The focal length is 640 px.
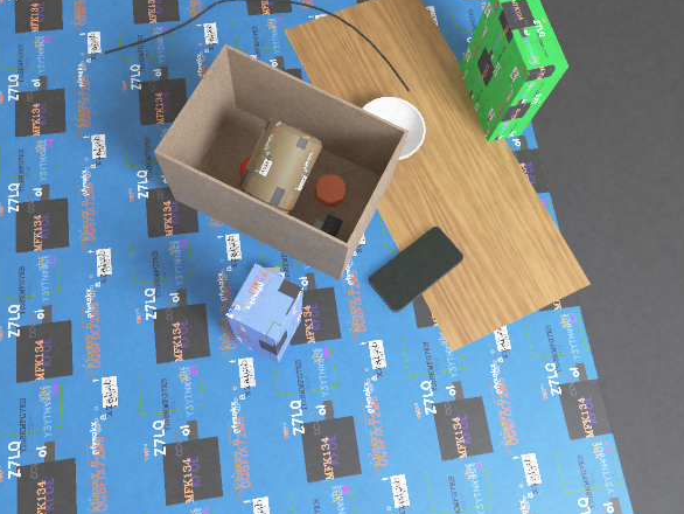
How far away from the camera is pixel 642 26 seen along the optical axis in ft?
6.784

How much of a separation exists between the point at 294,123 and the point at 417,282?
329 millimetres

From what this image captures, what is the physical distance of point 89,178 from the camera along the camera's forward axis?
1.047m

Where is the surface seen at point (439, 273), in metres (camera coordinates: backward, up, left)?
(-1.034, -0.027, -0.157)

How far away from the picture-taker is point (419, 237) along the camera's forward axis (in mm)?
1051

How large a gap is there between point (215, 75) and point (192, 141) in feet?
0.354

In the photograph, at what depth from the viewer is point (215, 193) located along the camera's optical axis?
0.921m

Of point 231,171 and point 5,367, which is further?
point 231,171

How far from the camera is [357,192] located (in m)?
1.072

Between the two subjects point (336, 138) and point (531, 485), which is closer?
point (531, 485)

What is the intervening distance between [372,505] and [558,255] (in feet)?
1.644

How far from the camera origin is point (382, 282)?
1.022m

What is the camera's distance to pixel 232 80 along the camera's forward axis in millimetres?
1023

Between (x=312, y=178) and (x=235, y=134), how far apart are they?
15.2 cm

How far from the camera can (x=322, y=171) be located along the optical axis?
1.078 meters

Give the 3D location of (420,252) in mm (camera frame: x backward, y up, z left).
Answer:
(-1042, 7, -128)
